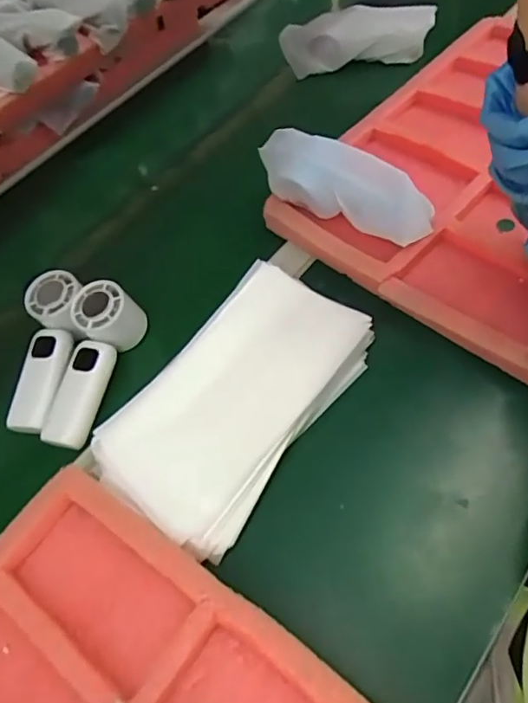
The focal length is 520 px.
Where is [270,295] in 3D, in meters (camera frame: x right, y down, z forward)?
(0.007, -0.052, 0.478)

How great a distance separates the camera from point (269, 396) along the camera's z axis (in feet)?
1.415

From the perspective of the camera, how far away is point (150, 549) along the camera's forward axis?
388mm

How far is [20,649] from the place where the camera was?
15.12 inches

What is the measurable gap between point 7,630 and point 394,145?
1.880 ft

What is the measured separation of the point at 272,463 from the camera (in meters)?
0.417

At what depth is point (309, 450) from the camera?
481mm

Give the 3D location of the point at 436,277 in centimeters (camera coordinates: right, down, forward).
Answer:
(16.1, -6.9, 47.7)

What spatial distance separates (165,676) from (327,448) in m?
0.221

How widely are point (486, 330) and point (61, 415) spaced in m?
0.378

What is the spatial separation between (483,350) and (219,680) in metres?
0.311

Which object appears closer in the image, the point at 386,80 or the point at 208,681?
the point at 208,681

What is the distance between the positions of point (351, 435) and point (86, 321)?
10.64 inches

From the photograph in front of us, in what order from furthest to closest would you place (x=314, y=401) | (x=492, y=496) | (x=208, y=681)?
(x=492, y=496)
(x=314, y=401)
(x=208, y=681)

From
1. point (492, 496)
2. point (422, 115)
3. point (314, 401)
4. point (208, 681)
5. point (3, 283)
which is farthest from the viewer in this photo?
point (3, 283)

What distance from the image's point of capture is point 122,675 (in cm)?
35.8

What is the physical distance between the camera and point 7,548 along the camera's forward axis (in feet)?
1.350

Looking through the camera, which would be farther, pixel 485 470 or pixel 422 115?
pixel 422 115

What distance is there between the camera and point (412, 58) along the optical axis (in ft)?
2.235

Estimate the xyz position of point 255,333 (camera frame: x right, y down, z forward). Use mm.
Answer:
(-7, -16, 456)

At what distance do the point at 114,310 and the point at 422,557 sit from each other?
14.25 inches

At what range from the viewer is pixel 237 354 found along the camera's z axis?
0.445 meters

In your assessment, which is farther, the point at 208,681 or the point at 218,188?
the point at 218,188
